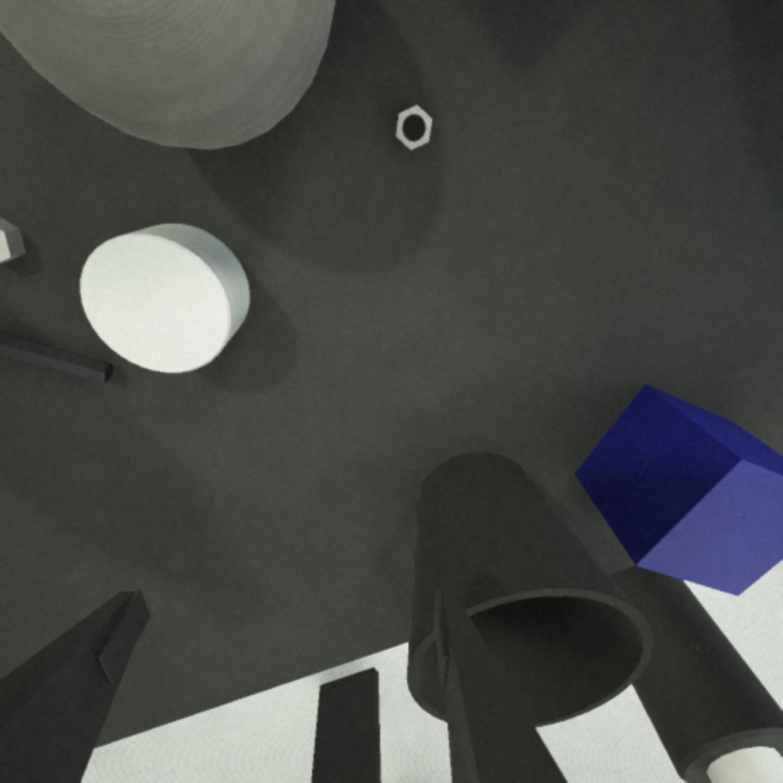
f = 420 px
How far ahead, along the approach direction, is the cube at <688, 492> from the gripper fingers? 5 cm in the pointing direction.
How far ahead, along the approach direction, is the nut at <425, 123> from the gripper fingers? 8 cm in the pointing direction.
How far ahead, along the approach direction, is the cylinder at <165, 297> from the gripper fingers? 6 cm in the pointing direction.
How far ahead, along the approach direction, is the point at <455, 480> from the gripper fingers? 7 cm in the pointing direction.
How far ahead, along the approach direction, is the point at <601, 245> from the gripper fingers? 9 cm in the pointing direction.
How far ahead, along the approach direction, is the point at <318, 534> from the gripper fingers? 9 cm in the pointing direction.
